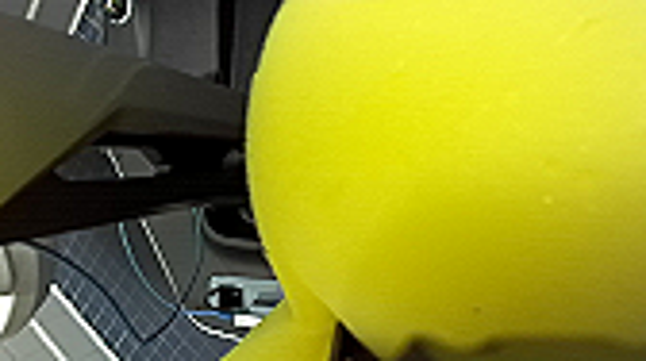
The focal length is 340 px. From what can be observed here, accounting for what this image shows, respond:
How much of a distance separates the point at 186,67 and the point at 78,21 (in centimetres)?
62.9

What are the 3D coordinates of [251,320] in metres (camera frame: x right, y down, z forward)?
(-0.078, 0.173, 0.421)

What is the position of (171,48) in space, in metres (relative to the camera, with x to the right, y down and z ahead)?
(-0.206, -0.196, 0.482)

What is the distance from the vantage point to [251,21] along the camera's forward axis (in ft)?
1.566

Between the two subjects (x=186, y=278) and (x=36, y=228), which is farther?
(x=186, y=278)

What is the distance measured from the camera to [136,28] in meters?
0.497

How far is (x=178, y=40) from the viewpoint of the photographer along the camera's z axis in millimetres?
477

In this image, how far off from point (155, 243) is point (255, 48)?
0.318 metres

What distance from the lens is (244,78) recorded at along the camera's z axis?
47.1 cm

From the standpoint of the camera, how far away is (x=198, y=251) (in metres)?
0.470

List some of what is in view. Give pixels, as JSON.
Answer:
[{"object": "sponge", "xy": [444, 163]}]

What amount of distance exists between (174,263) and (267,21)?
36.7 cm

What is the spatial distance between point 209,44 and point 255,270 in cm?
31.4

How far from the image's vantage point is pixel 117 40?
50.9cm

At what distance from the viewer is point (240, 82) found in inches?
18.57

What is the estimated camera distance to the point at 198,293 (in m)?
0.468
